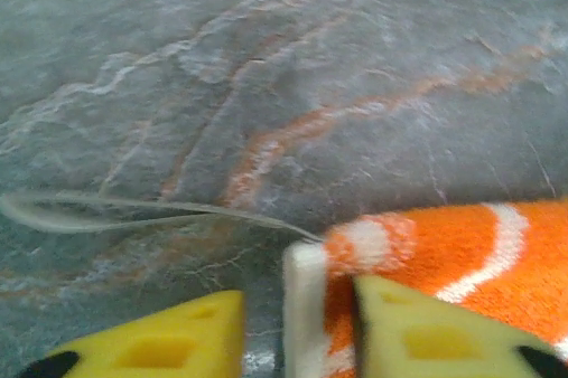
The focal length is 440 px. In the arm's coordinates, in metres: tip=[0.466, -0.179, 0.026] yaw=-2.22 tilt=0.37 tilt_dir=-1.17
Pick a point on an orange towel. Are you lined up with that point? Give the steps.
Orange towel: pixel (560, 270)
Going straight down, the gripper lands at: (293, 293)
Gap right in the image: about 0.064 m
Gap up in the image: about 0.000 m
Image right, in the arm's axes = (cos(yaw), sin(yaw)) = (cos(-2.22), sin(-2.22)) = (-0.605, -0.797)
Image up, in the arm's axes = (-sin(yaw), cos(yaw)) = (0.797, -0.605)
Move = gap right * image right + gap up * image up = 0.064 * (-0.605, -0.797) + 0.000 * (0.797, -0.605) = (-0.039, -0.051) m
Goal = tip + move = (0.466, -0.179) + (-0.039, -0.051) = (0.427, -0.230) m
Length of the move = sqrt((-0.039)^2 + (-0.051)^2) = 0.064 m
Lined up (within 0.02 m)? 0.064 >= 0.02, so no
